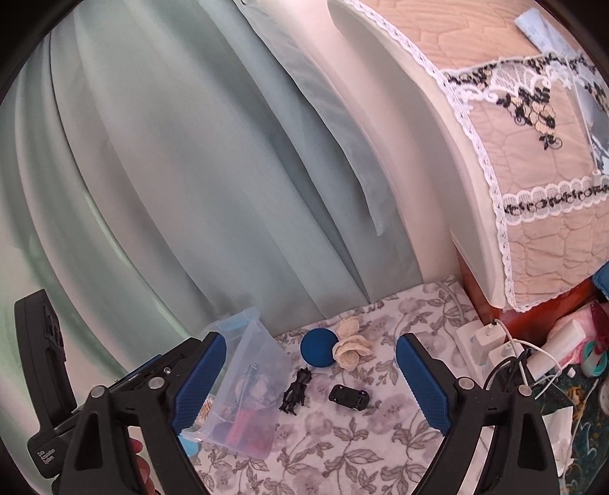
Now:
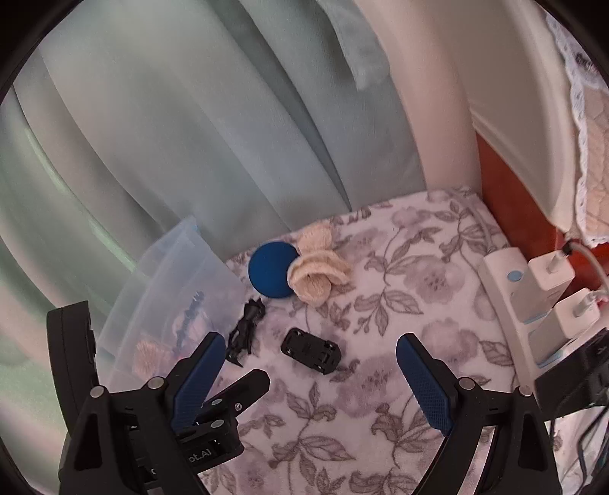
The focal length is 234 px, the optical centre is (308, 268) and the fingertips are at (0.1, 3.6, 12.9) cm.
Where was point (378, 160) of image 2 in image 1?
[388, 269]
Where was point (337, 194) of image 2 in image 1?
[360, 293]
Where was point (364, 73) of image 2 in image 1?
[381, 223]
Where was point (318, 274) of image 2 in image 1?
[352, 350]
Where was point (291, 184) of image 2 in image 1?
[329, 288]
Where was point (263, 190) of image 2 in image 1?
[309, 291]
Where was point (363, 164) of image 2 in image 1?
[379, 272]
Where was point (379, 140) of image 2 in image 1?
[389, 255]
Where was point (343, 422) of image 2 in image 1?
[373, 438]
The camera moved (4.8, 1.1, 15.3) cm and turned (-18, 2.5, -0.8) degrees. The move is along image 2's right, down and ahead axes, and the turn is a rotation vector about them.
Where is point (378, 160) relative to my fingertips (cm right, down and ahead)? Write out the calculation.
Match in image 1: (388, 269)
Lens distortion: too large to triangulate
Estimated depth ≈ 29.4 cm
Right of the camera ≈ 9.8 cm
Down from the camera ≈ -15.1 cm
From the fingertips = (right, down, depth) - fingertips = (9.8, -15.1, 29.4) - (0.1, 3.6, 12.9) = (9.7, -18.7, 16.5) cm
Would the fingertips close on that exact spot? no
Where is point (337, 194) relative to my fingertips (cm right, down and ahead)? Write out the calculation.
Match in image 1: (360, 293)
Lens distortion: too large to triangulate
Estimated depth ≈ 34.1 cm
Right of the camera ≈ 4.4 cm
Down from the camera ≈ -11.2 cm
From the fingertips = (right, down, depth) - fingertips = (4.4, -11.2, 34.1) - (0.1, 3.6, 12.9) = (4.3, -14.8, 21.2) cm
Would the fingertips close on that exact spot? no
